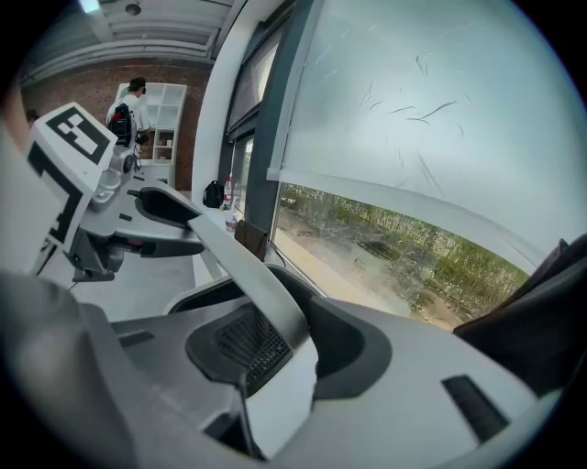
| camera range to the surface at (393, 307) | 271 mm |
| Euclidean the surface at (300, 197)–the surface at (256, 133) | 319 mm |
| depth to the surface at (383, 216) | 282 mm |
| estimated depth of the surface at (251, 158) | 514 mm |
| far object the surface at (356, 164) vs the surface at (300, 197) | the surface at (300, 197) |
